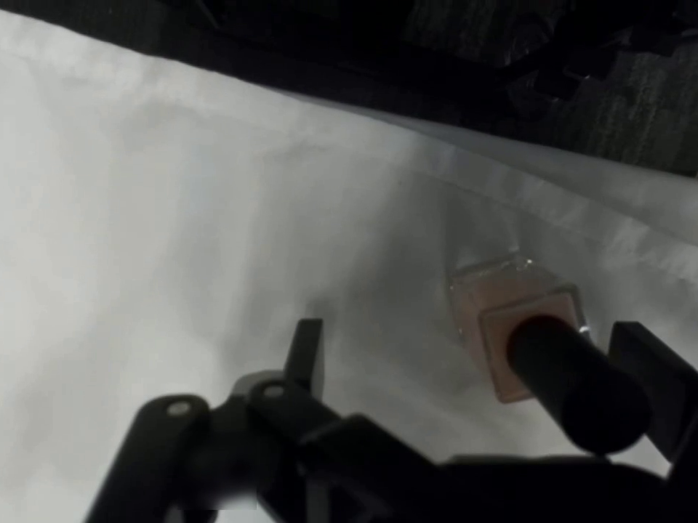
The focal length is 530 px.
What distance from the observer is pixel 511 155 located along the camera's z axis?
0.548 ft

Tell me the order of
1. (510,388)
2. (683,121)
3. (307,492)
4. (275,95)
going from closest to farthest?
(307,492) < (510,388) < (275,95) < (683,121)

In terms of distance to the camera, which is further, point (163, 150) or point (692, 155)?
point (692, 155)

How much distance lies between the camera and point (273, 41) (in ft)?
3.180

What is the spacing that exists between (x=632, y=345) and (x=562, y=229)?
0.044 m

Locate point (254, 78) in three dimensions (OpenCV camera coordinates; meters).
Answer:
(-0.176, -0.345, 1.011)

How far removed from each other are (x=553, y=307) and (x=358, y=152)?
7.4 cm

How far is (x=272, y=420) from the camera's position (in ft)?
0.348

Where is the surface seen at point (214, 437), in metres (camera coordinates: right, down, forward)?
(-0.027, 0.036, 0.109)

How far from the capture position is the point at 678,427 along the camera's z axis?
12.3 centimetres

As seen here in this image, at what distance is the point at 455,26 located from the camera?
100.2 centimetres

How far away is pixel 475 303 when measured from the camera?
0.142 meters

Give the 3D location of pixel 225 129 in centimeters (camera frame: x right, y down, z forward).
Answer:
(-3.8, -4.0, 16.5)

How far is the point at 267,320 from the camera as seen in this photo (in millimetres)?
176

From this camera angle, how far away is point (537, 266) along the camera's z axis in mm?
170

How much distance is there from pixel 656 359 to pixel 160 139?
5.98 inches

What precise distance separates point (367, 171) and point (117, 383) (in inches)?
4.27

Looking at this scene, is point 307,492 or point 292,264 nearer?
point 307,492

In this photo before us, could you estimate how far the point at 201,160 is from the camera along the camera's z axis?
16.6 centimetres

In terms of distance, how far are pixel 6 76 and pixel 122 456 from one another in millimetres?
127

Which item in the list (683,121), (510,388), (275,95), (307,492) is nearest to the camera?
(307,492)

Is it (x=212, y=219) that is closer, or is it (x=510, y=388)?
(x=510, y=388)

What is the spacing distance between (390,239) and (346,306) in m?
0.027
